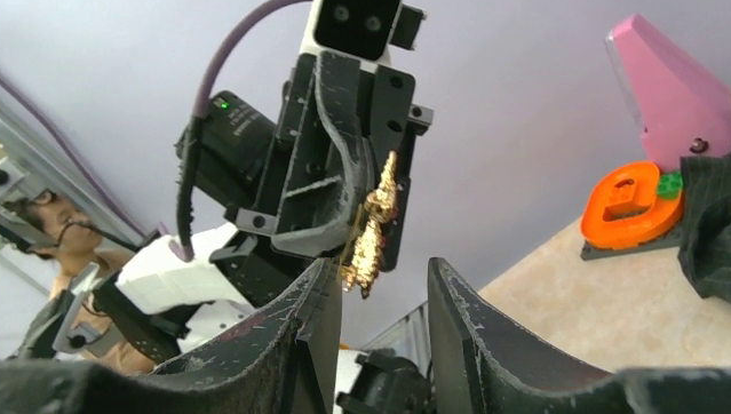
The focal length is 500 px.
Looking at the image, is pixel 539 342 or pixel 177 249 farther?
pixel 177 249

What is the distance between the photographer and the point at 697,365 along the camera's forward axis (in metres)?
0.41

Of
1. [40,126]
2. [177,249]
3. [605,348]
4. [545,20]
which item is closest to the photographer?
[177,249]

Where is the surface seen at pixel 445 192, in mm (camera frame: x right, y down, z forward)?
(124, -22, 753)

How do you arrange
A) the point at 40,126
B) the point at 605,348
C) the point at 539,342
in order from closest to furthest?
the point at 539,342, the point at 605,348, the point at 40,126

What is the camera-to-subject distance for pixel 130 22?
67.4 cm

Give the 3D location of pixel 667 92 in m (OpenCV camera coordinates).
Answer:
(0.355, -0.135, 0.555)

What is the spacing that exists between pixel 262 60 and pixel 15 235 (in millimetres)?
382

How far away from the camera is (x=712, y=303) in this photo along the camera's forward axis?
44.7cm

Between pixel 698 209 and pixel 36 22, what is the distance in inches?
33.50

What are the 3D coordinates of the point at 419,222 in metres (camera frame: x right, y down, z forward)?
(0.085, 0.024, 0.774)

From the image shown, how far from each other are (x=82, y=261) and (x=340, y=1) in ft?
2.27

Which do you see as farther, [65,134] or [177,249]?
[65,134]

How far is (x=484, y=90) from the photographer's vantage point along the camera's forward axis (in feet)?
2.27

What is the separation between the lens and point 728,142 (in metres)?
0.55

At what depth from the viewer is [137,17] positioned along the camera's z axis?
0.67m

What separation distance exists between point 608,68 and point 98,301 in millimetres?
694

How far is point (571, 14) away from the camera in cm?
64.9

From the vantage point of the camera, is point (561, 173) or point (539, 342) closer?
point (539, 342)

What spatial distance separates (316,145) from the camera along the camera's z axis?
23.8 cm

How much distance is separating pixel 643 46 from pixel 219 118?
1.603 ft

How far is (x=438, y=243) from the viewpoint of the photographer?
0.79 meters

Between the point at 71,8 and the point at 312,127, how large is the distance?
60.8 cm
